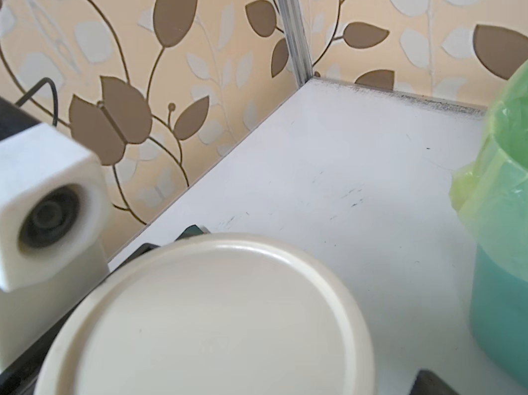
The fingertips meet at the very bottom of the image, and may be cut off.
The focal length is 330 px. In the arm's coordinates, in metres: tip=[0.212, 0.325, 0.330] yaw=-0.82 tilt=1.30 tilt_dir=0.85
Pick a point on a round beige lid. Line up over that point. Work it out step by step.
Round beige lid: pixel (206, 384)
Where the gripper would land: (240, 391)
Error right in the picture: about -0.001 m
Error up in the picture: about -0.005 m (measured in the arm's xy plane; from this camera angle, the point appears above the landing spot)
Picture right, in the arm's axes = (cos(yaw), sin(yaw)) = (cos(-0.82), sin(-0.82)) = (0.682, -0.731)
Picture up, in the arm's axes = (-sin(yaw), cos(yaw)) = (0.731, 0.682)
Move = error right * picture right + error up * picture up = -0.001 * (0.682, -0.731) + (-0.005) * (0.731, 0.682) = (-0.004, -0.003) m
New position = tip + move = (0.212, 0.325) + (-0.004, -0.003) = (0.208, 0.322) m
Length of the move = sqrt((-0.004)^2 + (-0.003)^2) = 0.005 m
Lined up already (within 0.02 m)? 0.005 < 0.02, so yes
